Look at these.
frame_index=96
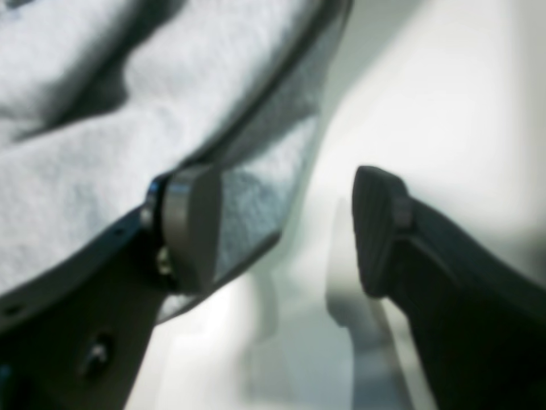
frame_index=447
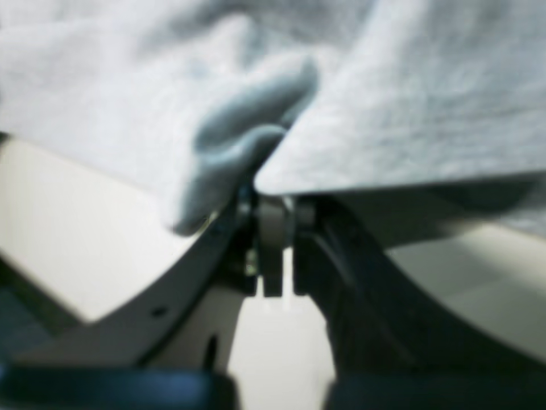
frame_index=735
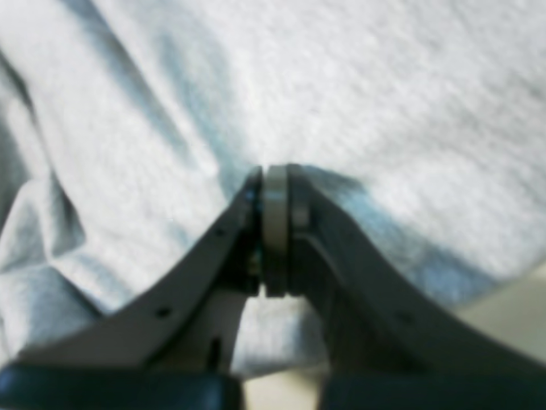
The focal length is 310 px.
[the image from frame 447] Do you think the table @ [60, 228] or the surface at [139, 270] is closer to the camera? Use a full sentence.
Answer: Measured from the camera, the closer of the table @ [60, 228] and the surface at [139, 270] is the surface at [139, 270].
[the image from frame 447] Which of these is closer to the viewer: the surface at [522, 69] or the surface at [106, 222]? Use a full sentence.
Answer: When the surface at [522, 69] and the surface at [106, 222] are compared by distance to the camera, the closer is the surface at [522, 69].
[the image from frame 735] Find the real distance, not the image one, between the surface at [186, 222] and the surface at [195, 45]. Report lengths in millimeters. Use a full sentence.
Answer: The distance from the surface at [186, 222] to the surface at [195, 45] is 79 millimeters.
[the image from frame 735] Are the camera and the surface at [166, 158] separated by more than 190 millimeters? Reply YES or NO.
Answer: NO.
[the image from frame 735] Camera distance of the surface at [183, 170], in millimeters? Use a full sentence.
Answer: Looking through the camera, the surface at [183, 170] is about 141 millimeters away.
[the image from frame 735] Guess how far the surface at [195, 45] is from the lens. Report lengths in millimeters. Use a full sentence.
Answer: The distance from the camera to the surface at [195, 45] comes out to 139 millimeters.
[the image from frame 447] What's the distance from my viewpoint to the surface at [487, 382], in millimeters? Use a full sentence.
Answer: The range from the camera to the surface at [487, 382] is 39 millimeters.
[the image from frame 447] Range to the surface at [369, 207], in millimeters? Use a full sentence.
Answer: From the lens, the surface at [369, 207] is about 132 millimeters away.
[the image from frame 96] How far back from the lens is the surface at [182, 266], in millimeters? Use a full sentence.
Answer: The camera is separated from the surface at [182, 266] by 85 millimeters.
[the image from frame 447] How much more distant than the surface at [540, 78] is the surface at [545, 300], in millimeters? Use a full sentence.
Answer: Seen from the camera, the surface at [545, 300] lies further off than the surface at [540, 78] by about 20 millimeters.
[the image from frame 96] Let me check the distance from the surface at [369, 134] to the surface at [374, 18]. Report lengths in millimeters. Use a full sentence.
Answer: The segment joining the surface at [369, 134] and the surface at [374, 18] has a length of 52 millimeters.
